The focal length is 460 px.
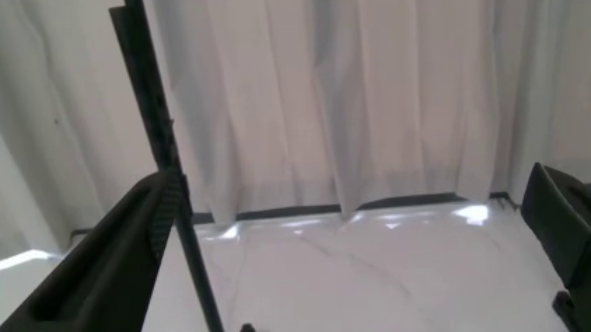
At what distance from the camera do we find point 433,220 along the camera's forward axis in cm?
136.0

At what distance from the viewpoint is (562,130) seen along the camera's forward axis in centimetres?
131.1

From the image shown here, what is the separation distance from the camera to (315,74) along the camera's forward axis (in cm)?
127.6

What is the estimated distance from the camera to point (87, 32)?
1.275 metres

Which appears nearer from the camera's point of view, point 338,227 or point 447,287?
point 447,287

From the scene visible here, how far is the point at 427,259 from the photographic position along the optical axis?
119.6 centimetres

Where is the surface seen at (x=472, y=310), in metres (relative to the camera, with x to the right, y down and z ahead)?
(0.413, 0.337, 1.015)

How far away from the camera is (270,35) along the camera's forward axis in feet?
4.173

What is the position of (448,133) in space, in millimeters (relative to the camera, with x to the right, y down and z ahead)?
(471, -97, 1372)

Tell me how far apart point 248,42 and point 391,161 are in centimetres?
55.7

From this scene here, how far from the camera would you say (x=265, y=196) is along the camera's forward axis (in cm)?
146.6

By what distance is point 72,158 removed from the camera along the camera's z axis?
1.426m

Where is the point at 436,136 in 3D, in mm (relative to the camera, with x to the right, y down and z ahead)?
(434, -88, 1381)

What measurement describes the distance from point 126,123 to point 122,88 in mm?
111

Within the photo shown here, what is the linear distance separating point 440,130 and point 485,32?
12.07 inches

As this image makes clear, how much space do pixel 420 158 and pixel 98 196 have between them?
103.3 centimetres

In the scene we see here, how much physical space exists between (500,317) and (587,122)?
2.283 feet

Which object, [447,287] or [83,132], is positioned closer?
[447,287]

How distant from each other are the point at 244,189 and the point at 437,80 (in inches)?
26.67

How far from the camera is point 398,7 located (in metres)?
1.234
